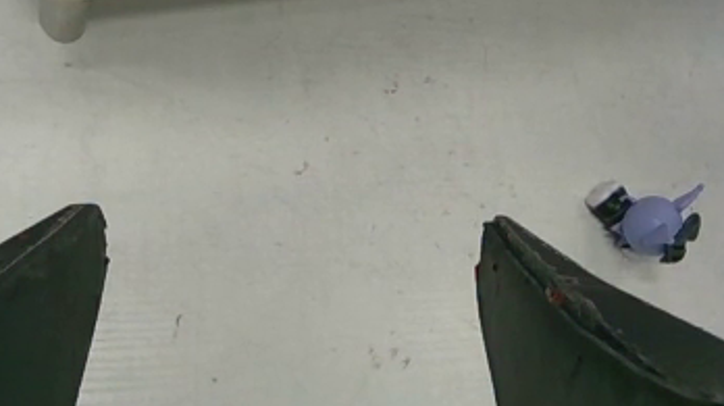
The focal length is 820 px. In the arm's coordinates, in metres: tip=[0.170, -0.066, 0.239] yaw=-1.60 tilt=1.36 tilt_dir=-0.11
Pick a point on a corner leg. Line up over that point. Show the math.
Corner leg: pixel (63, 21)
Going straight down, the gripper lands at: (105, 402)
Offset right in the image ≈ -0.044 m
Offset up in the image ≈ 0.166 m
Image right, in the arm's axes = (cos(yaw), sin(yaw)) = (cos(-1.60), sin(-1.60)) = (-0.029, -1.000)
Image up, in the arm's axes = (-sin(yaw), cos(yaw)) = (1.000, -0.029)
Move = offset right × image right + offset up × image up = -0.044 × (-0.029, -1.000) + 0.166 × (1.000, -0.029) = (0.167, 0.039) m
Target = tip + move = (0.170, -0.066) + (0.167, 0.039) = (0.337, -0.027) m
Length of the move = √(0.167² + 0.039²) = 0.171 m
Lined up before the move (within 0.02 m)? 0.171 ≥ 0.02, so no
